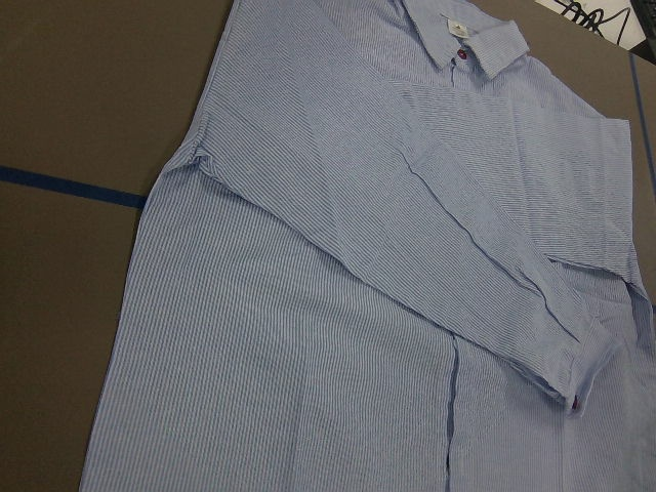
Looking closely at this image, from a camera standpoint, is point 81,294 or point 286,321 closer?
point 81,294

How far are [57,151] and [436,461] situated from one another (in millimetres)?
358

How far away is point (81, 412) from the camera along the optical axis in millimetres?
286

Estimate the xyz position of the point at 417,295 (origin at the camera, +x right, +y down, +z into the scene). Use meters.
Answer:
(0.077, 0.041, 0.414)

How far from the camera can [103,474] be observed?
0.280m

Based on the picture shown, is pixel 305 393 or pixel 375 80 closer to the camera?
pixel 305 393

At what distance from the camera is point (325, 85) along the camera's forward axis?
43.6 cm

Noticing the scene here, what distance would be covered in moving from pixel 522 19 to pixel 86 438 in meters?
0.654

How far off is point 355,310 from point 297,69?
22.1 cm

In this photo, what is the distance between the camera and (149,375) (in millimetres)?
306

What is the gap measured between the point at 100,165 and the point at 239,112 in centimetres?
11.6

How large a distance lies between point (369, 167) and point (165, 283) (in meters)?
0.205

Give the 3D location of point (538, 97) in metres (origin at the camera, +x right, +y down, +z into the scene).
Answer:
(0.253, -0.182, 0.574)

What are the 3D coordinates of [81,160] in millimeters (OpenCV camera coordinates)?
(-170, -61, 327)

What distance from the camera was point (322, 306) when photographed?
372 millimetres

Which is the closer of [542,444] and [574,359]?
[542,444]

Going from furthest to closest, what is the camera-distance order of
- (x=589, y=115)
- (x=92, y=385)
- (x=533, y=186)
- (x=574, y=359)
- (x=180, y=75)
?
(x=589, y=115) > (x=533, y=186) > (x=574, y=359) > (x=180, y=75) > (x=92, y=385)

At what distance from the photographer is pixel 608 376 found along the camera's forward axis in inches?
19.09

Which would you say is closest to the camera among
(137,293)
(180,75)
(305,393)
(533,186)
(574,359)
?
(137,293)

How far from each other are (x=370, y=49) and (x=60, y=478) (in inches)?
17.16

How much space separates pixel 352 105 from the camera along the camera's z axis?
1.453 feet

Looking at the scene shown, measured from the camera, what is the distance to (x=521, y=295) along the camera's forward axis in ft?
1.520

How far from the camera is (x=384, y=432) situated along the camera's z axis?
0.362 metres
